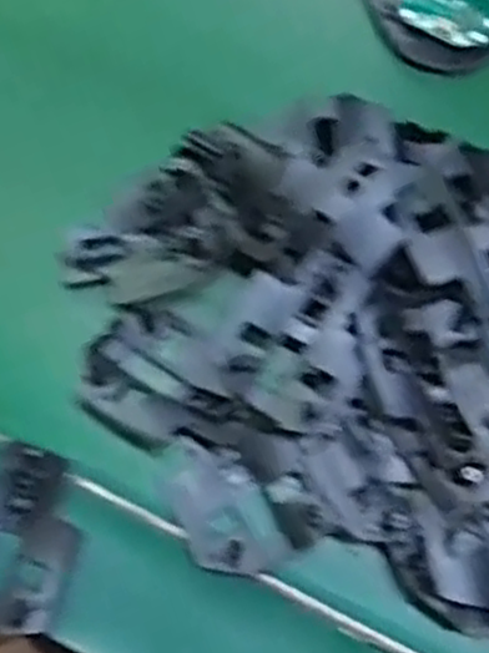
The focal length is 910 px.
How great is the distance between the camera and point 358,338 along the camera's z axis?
0.343m

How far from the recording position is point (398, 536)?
0.328 metres

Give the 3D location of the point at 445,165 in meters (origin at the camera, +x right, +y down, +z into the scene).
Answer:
(0.077, -0.063, 0.357)

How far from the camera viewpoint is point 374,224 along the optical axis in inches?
13.84

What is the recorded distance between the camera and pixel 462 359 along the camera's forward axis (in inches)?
13.87

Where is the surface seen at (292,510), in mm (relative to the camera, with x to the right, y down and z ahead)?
(17, 68, 340)

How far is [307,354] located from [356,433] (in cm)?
3.5

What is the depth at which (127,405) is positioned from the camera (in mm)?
343

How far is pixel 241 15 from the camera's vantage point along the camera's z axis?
0.409 meters

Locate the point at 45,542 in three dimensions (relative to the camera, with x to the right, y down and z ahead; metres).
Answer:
(-0.074, 0.080, 0.335)

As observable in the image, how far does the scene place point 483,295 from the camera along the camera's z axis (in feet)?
1.130

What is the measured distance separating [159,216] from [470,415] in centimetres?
14.2

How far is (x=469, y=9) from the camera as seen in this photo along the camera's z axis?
0.394m

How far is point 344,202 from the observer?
0.349 m

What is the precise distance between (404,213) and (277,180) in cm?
5.1
